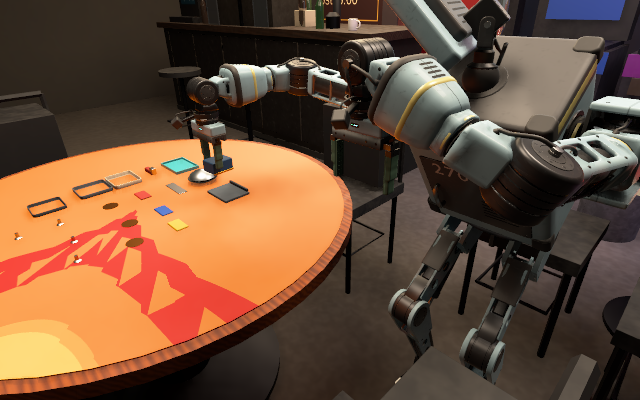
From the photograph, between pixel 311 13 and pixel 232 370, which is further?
pixel 311 13

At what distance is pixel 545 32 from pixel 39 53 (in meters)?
5.46

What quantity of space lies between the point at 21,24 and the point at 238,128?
113.70 inches

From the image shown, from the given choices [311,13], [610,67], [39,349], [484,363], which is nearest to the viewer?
[39,349]

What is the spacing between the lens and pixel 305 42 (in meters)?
3.16

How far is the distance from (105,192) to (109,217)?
18.8 centimetres

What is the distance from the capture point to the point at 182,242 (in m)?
1.01

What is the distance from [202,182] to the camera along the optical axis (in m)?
1.32

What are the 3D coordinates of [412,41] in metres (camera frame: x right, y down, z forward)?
(0.731, -1.253, 3.093)

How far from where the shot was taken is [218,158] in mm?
1132

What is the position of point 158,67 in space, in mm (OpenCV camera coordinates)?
(-2395, -1965, 5802)

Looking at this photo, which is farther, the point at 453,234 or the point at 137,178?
the point at 137,178

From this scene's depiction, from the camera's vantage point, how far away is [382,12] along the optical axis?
436.9cm

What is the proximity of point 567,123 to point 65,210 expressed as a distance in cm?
131.9

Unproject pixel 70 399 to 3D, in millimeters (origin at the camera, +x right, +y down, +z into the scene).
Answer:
(-419, 335, 657)

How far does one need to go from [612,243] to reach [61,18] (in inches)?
237.19

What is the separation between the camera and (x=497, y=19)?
709 mm

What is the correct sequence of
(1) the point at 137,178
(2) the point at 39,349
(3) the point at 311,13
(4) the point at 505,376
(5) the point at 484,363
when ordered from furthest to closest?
(3) the point at 311,13
(4) the point at 505,376
(1) the point at 137,178
(5) the point at 484,363
(2) the point at 39,349

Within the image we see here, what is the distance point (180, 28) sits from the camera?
172.99 inches

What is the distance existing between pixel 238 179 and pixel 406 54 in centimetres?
225.6

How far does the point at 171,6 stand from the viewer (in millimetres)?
5662

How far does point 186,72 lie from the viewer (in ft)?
10.96

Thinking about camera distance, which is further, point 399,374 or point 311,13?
point 311,13
